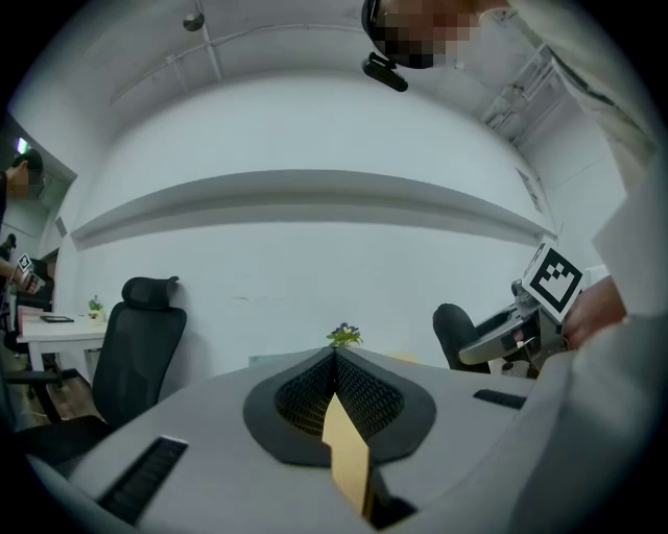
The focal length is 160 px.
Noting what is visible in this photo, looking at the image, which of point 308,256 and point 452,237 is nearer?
point 308,256

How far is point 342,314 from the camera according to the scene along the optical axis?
621 millimetres

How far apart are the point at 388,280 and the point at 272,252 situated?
20.23 inches

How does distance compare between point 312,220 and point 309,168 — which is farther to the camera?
point 312,220

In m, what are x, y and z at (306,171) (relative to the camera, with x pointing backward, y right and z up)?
(-0.571, -0.111, 0.387)

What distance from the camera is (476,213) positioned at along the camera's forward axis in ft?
2.674

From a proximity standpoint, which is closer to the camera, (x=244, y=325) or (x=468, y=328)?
(x=468, y=328)

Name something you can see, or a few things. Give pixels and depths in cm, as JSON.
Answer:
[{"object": "case", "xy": [455, 332], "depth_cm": 17.9}]

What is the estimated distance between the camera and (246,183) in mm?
595

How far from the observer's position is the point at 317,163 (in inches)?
22.56

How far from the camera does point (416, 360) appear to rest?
53.9 centimetres

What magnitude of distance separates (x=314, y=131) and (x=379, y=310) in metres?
0.888

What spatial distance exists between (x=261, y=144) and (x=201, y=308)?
784 mm

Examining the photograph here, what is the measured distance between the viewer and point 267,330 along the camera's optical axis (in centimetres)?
57.8

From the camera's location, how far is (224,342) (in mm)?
545

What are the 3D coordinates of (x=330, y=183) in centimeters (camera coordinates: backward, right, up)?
(-64.5, -1.6, 37.4)

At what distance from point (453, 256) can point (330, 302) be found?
70.6 centimetres

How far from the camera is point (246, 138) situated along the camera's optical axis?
22.91 inches
